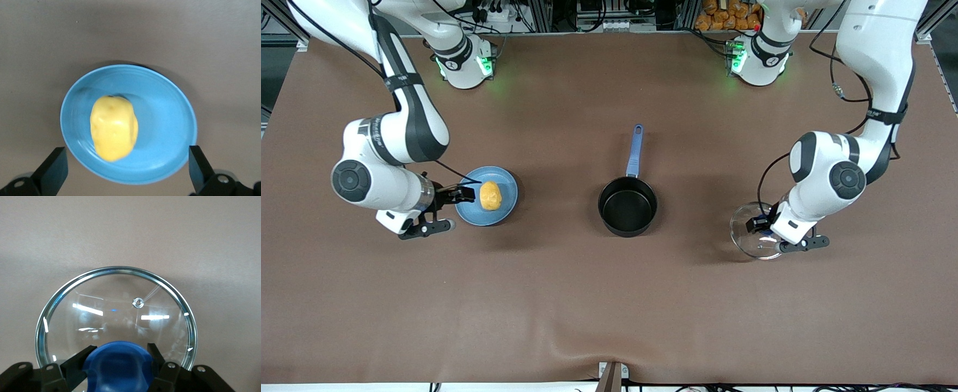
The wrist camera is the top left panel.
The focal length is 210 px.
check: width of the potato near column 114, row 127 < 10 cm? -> Yes
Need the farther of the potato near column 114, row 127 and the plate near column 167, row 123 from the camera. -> plate
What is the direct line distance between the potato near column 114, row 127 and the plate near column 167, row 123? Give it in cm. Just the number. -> 8.6
